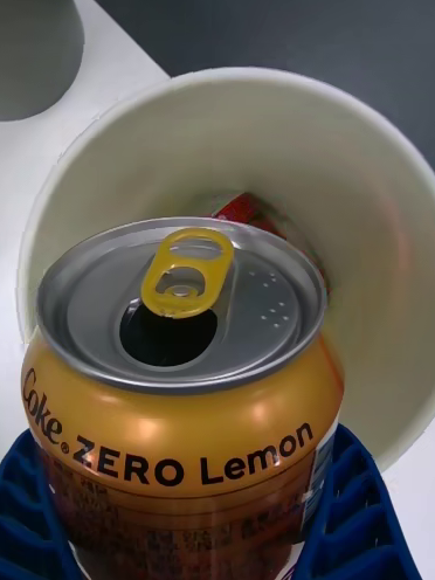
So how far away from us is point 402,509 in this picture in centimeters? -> 47.1 cm, roughly.
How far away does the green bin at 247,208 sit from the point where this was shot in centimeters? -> The camera is 38.5 cm from the green bin at 247,208.
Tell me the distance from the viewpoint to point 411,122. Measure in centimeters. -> Its depth is about 109.5 cm.
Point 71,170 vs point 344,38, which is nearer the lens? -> Point 71,170, I think.
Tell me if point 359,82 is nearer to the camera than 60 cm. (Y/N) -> N.
